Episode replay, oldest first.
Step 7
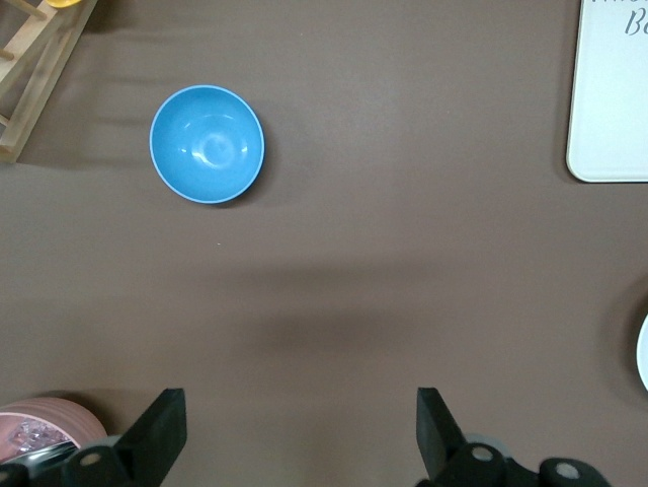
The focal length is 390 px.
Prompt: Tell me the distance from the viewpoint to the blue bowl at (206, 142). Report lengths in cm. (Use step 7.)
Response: about 49.3 centimeters

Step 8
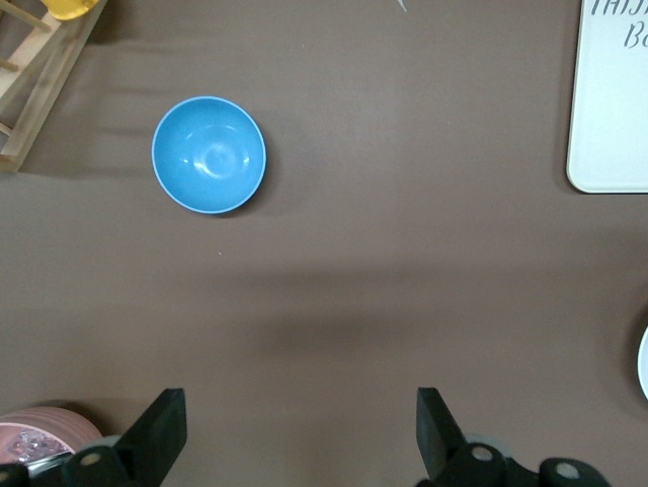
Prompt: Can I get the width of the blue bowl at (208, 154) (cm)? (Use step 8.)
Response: about 13.4 centimeters

